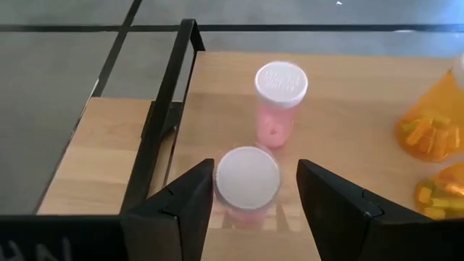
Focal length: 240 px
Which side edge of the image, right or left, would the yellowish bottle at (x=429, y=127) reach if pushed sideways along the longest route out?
left
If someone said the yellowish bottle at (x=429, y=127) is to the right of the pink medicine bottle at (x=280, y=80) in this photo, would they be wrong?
no
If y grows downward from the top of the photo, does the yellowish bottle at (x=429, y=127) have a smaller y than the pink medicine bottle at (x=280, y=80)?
no
